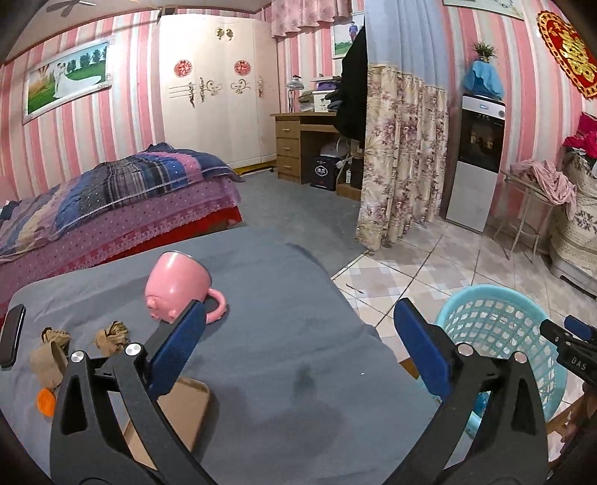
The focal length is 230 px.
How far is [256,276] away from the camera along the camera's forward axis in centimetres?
32.7

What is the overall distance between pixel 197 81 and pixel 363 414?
2832 millimetres

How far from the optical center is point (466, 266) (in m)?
1.08

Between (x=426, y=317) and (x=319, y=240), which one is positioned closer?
(x=426, y=317)

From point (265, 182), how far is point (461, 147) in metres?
1.96

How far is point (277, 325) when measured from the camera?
0.25 metres

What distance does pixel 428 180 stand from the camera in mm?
1257

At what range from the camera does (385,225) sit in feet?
3.84

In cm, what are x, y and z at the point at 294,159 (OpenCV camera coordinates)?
(-3.6, -79.8, 227.2)

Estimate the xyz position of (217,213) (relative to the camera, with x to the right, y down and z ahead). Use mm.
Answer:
(-453, -133, 1230)

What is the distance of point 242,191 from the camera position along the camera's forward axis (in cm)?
224.6

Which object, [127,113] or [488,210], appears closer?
[488,210]

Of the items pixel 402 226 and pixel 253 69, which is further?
pixel 253 69

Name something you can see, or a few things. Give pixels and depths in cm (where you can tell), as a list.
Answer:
- orange cap [45, 401]
- white wardrobe [216, 85]: 209.8 cm
- pink mug [175, 285]: 23.0 cm
- floral curtain [399, 156]: 100.1 cm
- dark phone [12, 335]
- water dispenser [477, 160]

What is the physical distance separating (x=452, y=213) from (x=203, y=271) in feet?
6.06

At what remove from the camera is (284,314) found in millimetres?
269

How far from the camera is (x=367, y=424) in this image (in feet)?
0.49

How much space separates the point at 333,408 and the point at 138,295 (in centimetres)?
30.2
